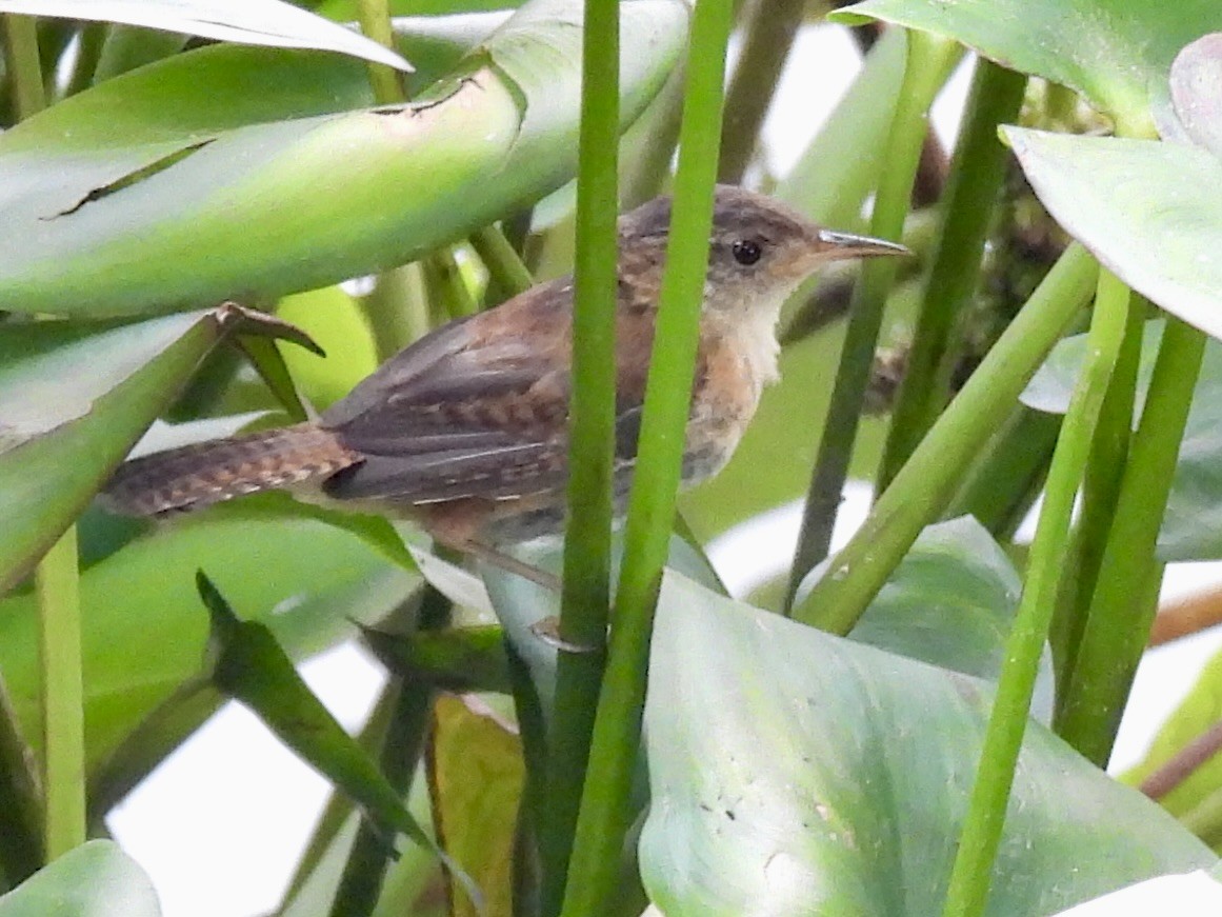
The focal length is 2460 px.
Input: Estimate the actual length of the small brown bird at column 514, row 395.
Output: 134 mm, roughly.
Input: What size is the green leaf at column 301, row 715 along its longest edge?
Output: around 55 mm
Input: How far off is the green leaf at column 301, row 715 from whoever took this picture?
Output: Looks like 319 mm.
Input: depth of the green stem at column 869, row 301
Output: About 354 mm.
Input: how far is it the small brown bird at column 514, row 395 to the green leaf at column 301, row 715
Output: It's about 97 mm.
